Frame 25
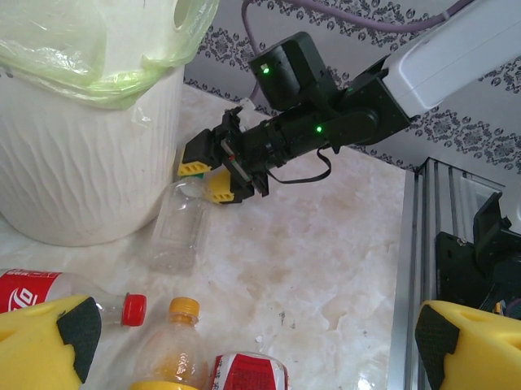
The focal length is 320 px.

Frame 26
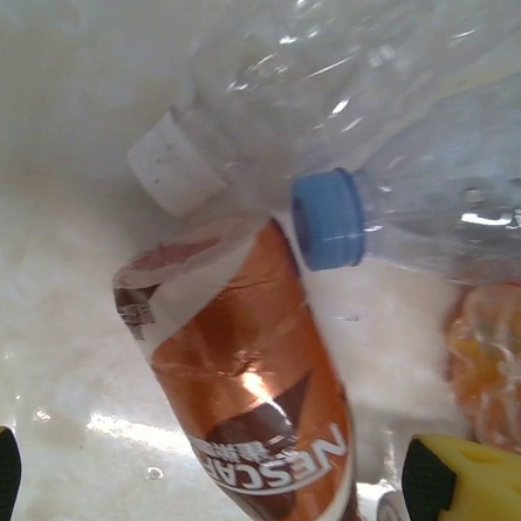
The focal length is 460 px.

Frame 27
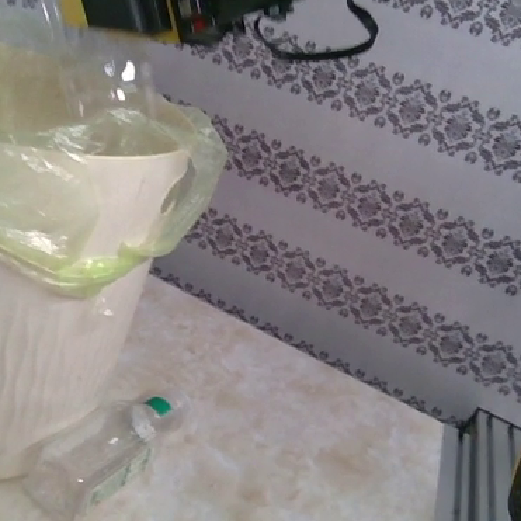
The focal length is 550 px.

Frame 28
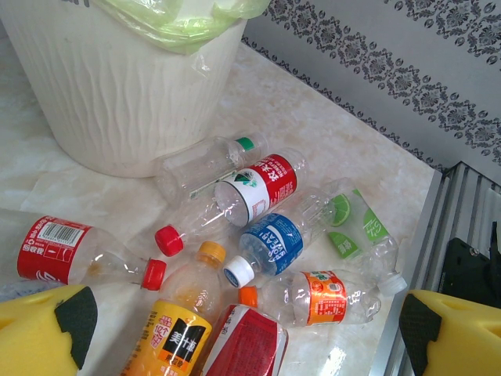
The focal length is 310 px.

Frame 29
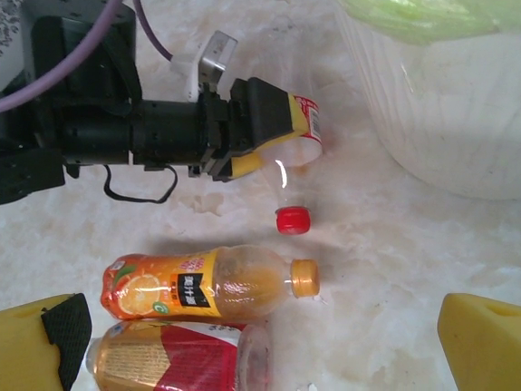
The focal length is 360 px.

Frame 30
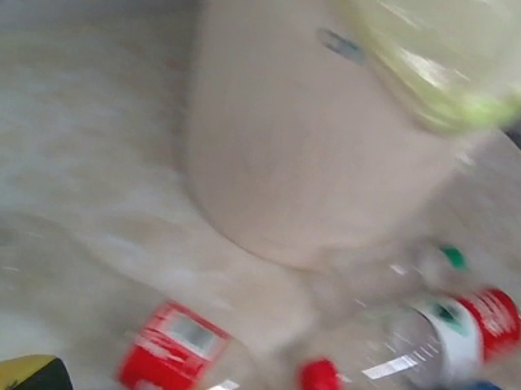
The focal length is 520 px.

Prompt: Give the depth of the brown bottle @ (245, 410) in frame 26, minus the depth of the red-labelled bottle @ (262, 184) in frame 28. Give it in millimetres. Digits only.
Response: -246

